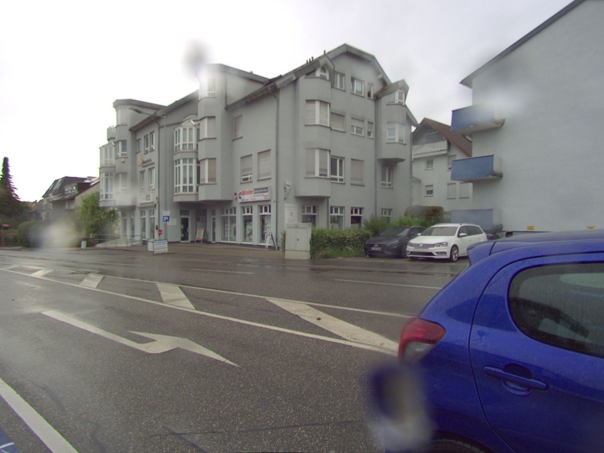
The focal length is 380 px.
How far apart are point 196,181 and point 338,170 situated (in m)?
10.1

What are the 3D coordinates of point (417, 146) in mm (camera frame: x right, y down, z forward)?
(12180, -8284, 40938)

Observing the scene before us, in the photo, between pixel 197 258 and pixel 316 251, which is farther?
pixel 197 258

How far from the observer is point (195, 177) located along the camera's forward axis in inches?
1050

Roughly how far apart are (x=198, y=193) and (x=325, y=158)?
982 centimetres

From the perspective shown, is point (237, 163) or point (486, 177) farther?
point (237, 163)

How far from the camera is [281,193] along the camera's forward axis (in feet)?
72.2

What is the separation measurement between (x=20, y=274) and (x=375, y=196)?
21.8m

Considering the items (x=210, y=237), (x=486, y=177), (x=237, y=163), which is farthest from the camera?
(x=210, y=237)

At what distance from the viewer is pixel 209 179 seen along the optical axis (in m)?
25.3

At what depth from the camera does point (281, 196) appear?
21.9 meters

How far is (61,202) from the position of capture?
57.1 meters

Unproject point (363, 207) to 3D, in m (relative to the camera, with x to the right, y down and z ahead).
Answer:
(4.30, -1.32, 26.91)

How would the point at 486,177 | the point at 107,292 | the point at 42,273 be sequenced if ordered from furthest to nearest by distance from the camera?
the point at 486,177
the point at 42,273
the point at 107,292

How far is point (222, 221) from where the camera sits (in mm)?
27441

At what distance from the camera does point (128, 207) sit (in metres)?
31.7

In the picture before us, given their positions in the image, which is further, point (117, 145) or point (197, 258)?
point (117, 145)

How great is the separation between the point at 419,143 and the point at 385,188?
16868mm

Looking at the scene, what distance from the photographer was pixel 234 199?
25.5 m

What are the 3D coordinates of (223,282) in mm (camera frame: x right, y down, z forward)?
(-2128, 1490, 10074)

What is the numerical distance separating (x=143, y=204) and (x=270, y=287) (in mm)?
24374

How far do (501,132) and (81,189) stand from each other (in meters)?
58.7

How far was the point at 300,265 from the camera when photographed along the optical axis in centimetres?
1640
